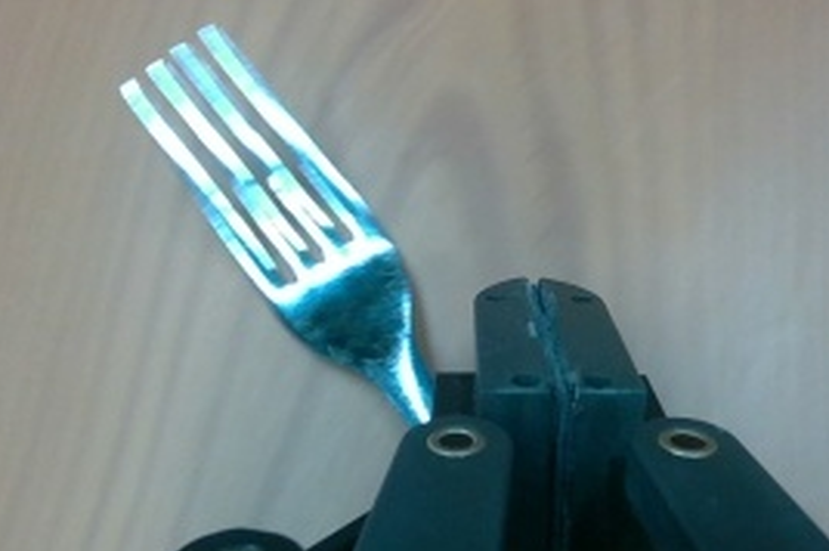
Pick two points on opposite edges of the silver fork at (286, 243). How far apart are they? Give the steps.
Physical size ≈ 2.5 cm
Endpoints: (249, 271), (355, 192)
Size in the image = sqrt((355 - 249)^2 + (271 - 192)^2) = 132 px
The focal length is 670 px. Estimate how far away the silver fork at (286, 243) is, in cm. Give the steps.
Depth = focal length * physical size / size in the image = 670 * 2.5 / 132 = 12.7 cm
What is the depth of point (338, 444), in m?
0.115
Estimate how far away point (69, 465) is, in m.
0.121
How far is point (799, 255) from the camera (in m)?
0.113
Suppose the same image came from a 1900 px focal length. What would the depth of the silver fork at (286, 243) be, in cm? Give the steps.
Depth = focal length * physical size / size in the image = 1900 * 2.5 / 132 = 36.0 cm
